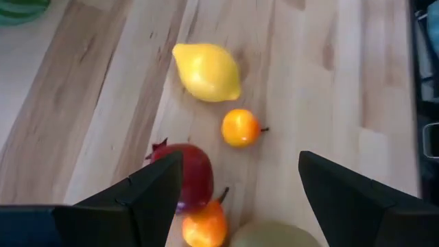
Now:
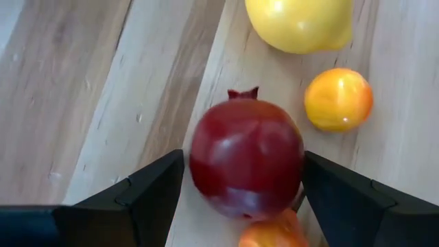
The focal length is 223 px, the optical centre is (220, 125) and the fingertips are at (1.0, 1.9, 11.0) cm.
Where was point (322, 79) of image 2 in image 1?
[229, 116]
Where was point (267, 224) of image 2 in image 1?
[197, 213]
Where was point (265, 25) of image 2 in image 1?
[191, 87]
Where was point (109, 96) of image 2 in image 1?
[92, 134]
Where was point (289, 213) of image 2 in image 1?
[213, 205]
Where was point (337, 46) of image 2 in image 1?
[234, 97]
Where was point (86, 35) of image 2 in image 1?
[76, 95]
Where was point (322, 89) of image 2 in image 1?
[229, 123]
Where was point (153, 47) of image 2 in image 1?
[122, 101]
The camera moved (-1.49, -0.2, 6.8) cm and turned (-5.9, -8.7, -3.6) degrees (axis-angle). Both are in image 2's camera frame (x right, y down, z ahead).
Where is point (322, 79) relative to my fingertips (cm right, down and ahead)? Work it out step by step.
Match in image 1: (229, 116)
Lens distortion: small
With the camera's turn undone = (229, 116) rotated by (5.9, 8.7, 3.6) degrees = (265, 94)
Disparity in x = 265 - 322 = -57 px
Pixels from centre = 265 - 220 = 45 px
Depth = (focal length · move right - pixels from centre · move ahead) / disparity = (223 · (-1.49) - 45 · 6.8) / (-57) = (-332.27 - 306) / (-57) = -638.27 / (-57) = 11.2 cm
Right of the camera = (x - centre x) · depth / focal length = (322 - 220) · 11.2 / 223 = 5.1 cm
Down from the camera = (y - centre y) · depth / focal length = (79 - 125) · 11.2 / 223 = -2.3 cm
From the fingertips = (right, down, depth) - fingertips = (5.1, -2.3, 11.2) - (1.0, 1.9, 11.0) = (4.1, -4.2, 0.2) cm
Between the fingers? no
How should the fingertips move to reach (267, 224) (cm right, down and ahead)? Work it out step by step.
Match in image 1: (197, 213)
Lens distortion: small
With the camera's turn undone = (197, 213) rotated by (5.9, 8.7, 3.6) degrees = (227, 186)
Disparity in x = 227 - 267 = -40 px
Pixels from centre = 227 - 220 = 7 px
Depth = (focal length · move right - pixels from centre · move ahead) / disparity = (223 · (-1.49) - 7 · 6.8) / (-40) = (-332.27 - 47.6) / (-40) = -379.87 / (-40) = 9.5 cm
Right of the camera = (x - centre x) · depth / focal length = (267 - 220) · 9.5 / 223 = 2.0 cm
Down from the camera = (y - centre y) · depth / focal length = (224 - 125) · 9.5 / 223 = 4.2 cm
From the fingertips = (right, down, depth) - fingertips = (2.0, 4.2, 9.5) - (1.0, 1.9, 11.0) = (1.0, 2.3, -1.5) cm
Between the fingers? maybe
